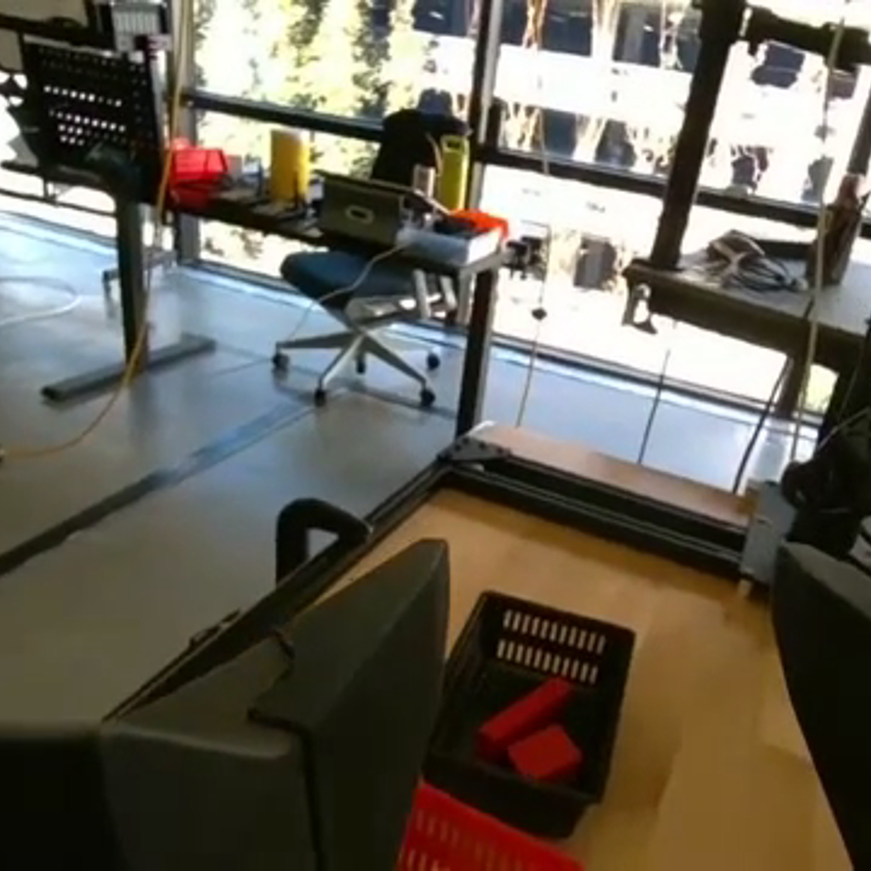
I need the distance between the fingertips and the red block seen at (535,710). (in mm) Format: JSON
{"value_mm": 420}
